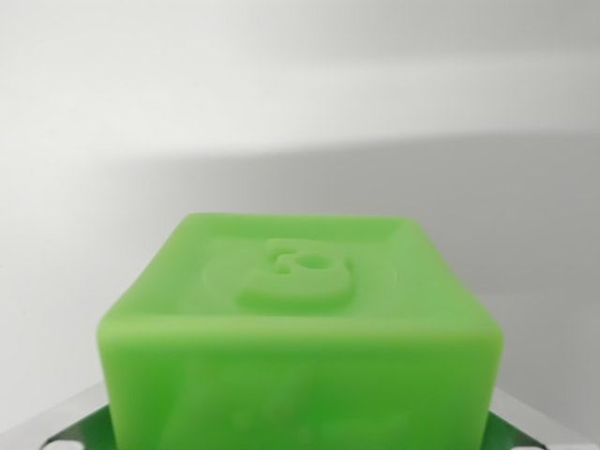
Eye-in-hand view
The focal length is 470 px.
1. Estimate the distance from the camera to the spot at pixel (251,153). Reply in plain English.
Close to 16.5cm.
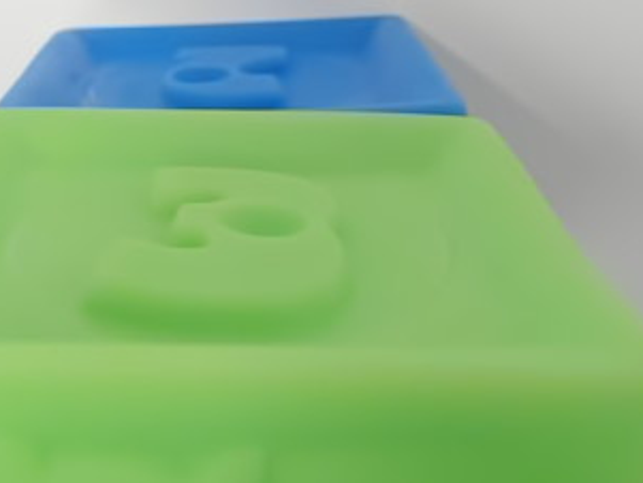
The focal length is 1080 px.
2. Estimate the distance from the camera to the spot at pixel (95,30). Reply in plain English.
Close to 15.9cm.
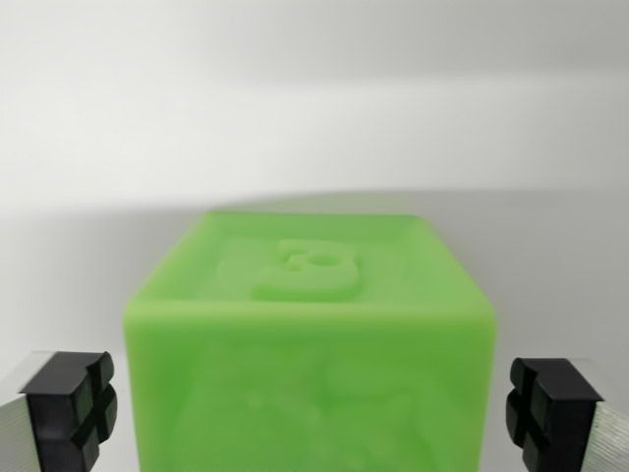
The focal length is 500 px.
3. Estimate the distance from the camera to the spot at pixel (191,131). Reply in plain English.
Close to 11.3cm.
